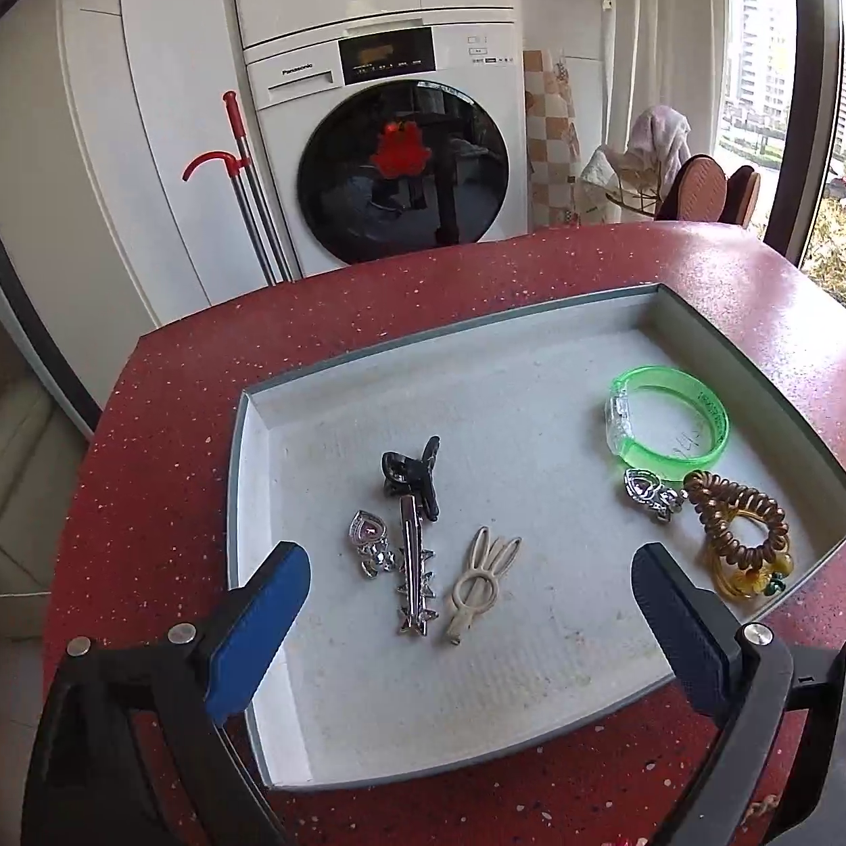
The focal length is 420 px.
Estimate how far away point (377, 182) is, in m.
0.81
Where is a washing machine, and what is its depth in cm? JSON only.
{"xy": [385, 116], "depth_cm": 69.5}
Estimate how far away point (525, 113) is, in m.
0.82
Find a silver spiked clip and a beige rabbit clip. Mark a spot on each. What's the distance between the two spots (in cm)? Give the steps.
Silver spiked clip: pixel (413, 576), depth ≈ 16.9 cm
Beige rabbit clip: pixel (479, 586), depth ≈ 17.0 cm
Gap across the image ≈ 2.9 cm
Depth gap = 17.0 - 16.9 = 0.1 cm
Total distance = √(gap across the image² + depth gap²) = √(2.9² + 0.1²) = 2.9 cm
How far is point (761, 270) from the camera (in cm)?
34.8
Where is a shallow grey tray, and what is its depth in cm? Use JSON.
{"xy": [398, 353], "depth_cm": 23.9}
